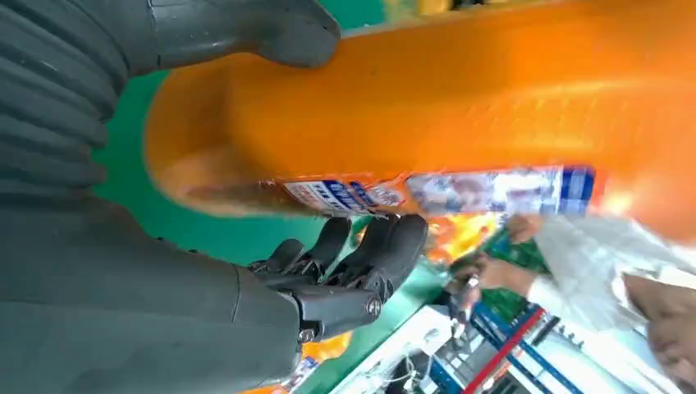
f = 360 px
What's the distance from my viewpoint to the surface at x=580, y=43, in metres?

0.095 metres.

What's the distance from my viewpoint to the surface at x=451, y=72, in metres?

0.108 metres.

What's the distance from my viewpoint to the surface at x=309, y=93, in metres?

0.125 metres.

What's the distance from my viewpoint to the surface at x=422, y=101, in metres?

0.111 metres.

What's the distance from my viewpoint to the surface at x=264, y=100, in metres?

0.130 metres.

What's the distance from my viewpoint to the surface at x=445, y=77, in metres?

0.108 metres.

